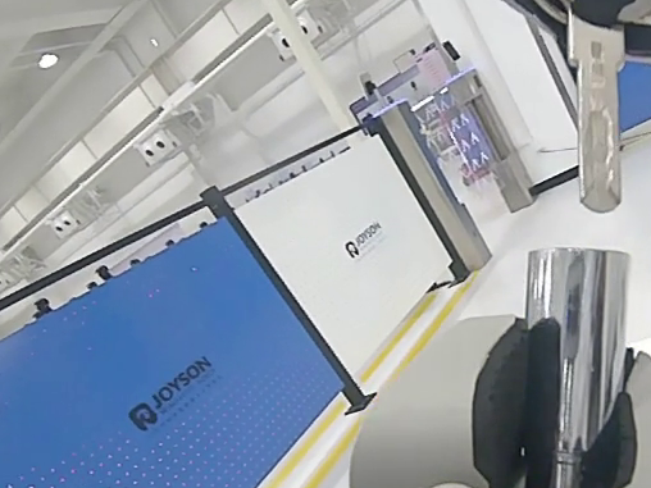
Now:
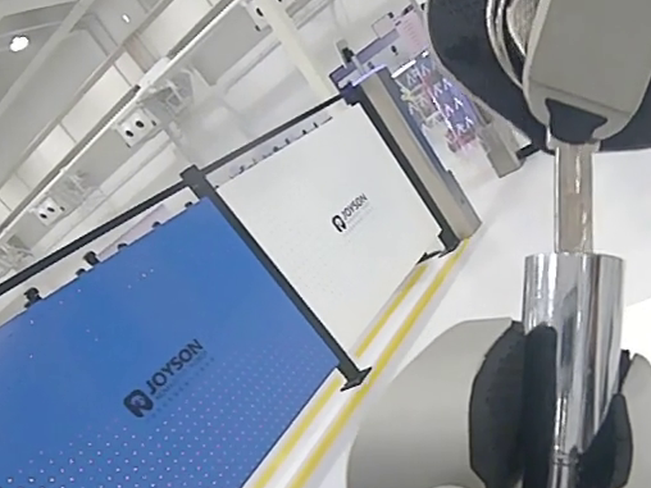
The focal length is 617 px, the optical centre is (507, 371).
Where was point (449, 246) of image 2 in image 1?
[458, 277]
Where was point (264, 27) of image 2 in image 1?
[289, 57]
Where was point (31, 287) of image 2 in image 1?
[42, 298]
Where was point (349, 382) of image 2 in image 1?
[353, 406]
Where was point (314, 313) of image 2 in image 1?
[322, 336]
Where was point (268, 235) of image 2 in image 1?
[281, 257]
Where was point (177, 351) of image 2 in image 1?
[184, 367]
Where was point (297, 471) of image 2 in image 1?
out of view
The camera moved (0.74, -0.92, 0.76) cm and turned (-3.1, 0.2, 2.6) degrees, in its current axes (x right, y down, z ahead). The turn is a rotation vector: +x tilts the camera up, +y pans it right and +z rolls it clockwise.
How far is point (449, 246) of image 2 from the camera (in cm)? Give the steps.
Same point in image 1: (458, 277)
Lens distortion: small
Without the rotation = (458, 277) rotated by (3.1, -0.2, -2.6) degrees = (450, 245)
Disparity in x = 450 - 449 = 1 px, too small to triangulate
Estimated depth: about 417.3 cm
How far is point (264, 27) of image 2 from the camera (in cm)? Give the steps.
Same point in image 1: (289, 57)
Lens distortion: too large to triangulate
Estimated depth: about 515.0 cm
